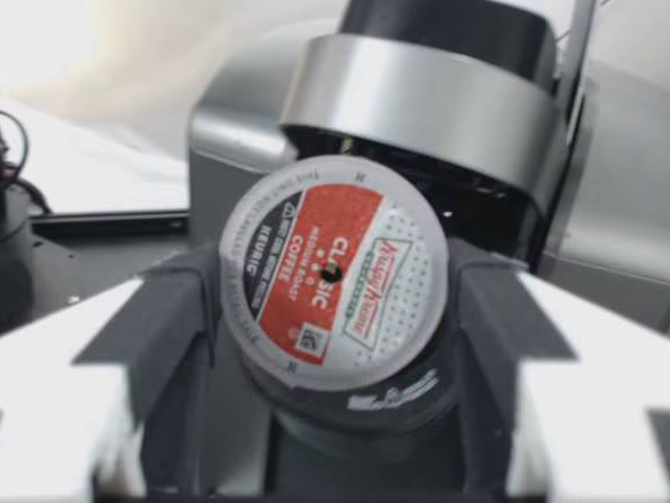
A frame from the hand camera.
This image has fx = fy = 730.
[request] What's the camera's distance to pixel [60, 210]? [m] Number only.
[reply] 0.780
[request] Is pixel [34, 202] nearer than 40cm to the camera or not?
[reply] no
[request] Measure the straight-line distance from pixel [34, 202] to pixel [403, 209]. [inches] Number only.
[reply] 28.7
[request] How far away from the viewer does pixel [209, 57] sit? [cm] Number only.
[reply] 86.1
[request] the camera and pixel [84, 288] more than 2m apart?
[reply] no
